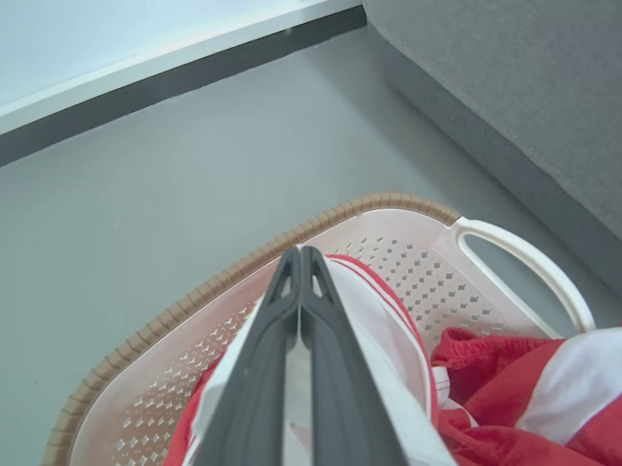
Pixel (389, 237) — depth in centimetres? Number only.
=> 26.6
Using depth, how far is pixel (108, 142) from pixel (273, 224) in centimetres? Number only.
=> 25.4
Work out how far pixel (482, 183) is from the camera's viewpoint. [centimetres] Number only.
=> 43.0
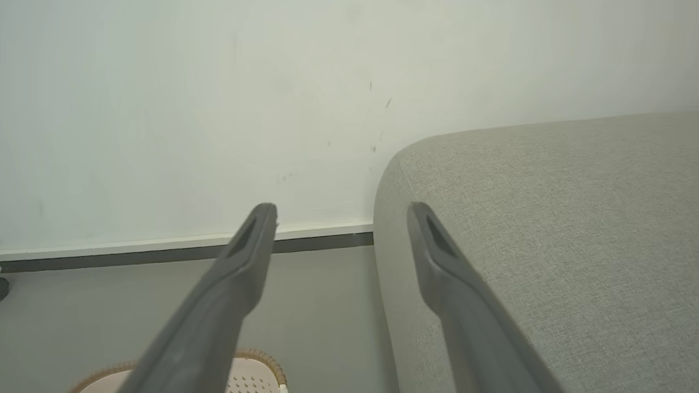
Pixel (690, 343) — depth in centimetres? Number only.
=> 18.5
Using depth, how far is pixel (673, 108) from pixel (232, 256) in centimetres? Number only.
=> 91.4
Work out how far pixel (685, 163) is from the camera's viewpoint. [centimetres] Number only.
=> 33.8
